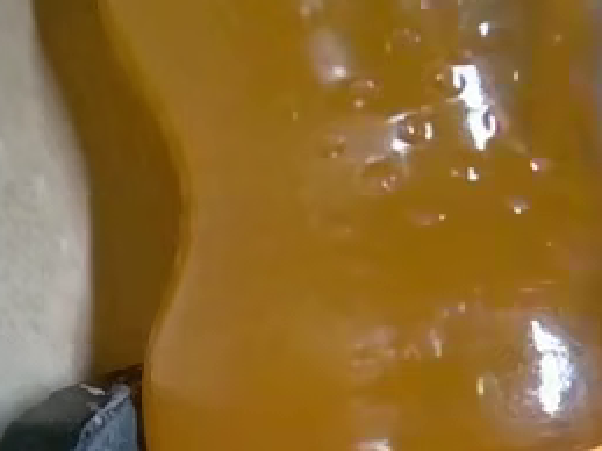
Give a pixel on a bottle, and its distance along the optical axis in cm. Not visible? Then just say 'NOT_FOUND'.
<417, 333>, 8 centimetres
